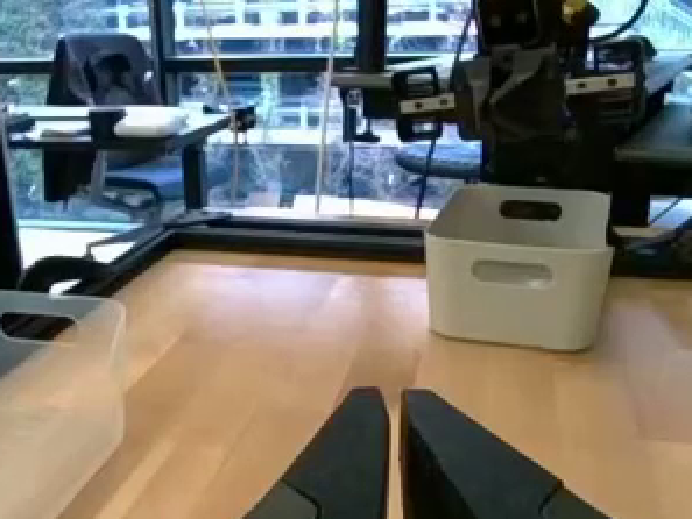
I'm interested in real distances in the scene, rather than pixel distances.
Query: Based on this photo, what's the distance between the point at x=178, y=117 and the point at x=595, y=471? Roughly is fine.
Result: roughly 80 inches
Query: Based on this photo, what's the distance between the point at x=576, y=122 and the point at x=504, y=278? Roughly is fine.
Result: roughly 22 inches
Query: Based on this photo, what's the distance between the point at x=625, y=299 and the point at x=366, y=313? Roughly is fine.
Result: roughly 9 inches
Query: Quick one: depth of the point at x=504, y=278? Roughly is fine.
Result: Roughly 22 inches from the viewpoint.
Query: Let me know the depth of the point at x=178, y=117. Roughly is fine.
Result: 89 inches.
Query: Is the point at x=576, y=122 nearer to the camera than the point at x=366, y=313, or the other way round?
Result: I'd say the point at x=366, y=313.
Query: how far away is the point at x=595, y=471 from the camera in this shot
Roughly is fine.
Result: 16 inches or so.
